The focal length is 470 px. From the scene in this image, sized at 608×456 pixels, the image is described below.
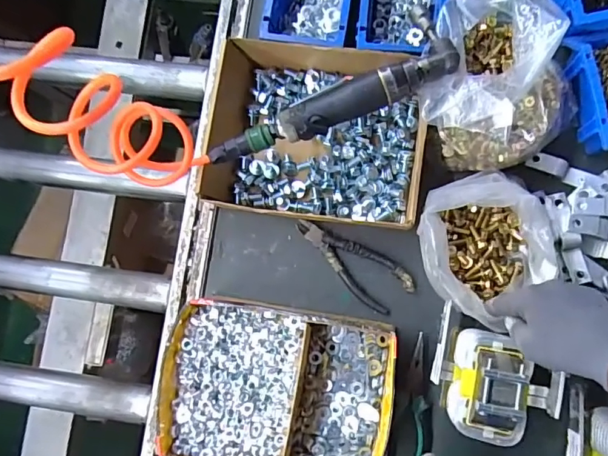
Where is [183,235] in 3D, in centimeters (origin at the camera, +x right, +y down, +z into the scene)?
(-15.4, 1.0, 62.7)

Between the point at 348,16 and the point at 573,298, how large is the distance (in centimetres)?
38.2

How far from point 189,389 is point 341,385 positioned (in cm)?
17.3

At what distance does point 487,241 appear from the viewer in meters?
0.536

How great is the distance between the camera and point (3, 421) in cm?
147.4

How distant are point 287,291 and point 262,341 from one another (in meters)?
0.073

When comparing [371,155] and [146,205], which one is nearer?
[371,155]

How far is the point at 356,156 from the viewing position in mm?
568

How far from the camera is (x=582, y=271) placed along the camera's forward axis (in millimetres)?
519

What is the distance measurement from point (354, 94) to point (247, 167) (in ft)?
0.558

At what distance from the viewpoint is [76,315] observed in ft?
2.912

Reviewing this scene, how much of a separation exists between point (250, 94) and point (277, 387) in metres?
0.357

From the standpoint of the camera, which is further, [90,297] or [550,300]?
[90,297]

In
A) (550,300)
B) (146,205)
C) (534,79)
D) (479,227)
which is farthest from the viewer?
(146,205)

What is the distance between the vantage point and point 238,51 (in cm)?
56.7

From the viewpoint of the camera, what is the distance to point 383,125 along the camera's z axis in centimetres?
57.8

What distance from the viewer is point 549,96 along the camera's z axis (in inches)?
19.44

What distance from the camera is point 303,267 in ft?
1.929

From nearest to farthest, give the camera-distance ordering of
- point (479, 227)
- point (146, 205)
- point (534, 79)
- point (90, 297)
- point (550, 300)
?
point (550, 300) → point (534, 79) → point (479, 227) → point (90, 297) → point (146, 205)

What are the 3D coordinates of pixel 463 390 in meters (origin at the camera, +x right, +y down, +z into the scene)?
(0.160, 0.163, 0.465)

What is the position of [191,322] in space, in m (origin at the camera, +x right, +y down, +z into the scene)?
(-0.125, 0.106, 0.543)

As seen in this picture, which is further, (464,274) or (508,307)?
(464,274)

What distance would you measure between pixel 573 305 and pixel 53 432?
2.880 feet
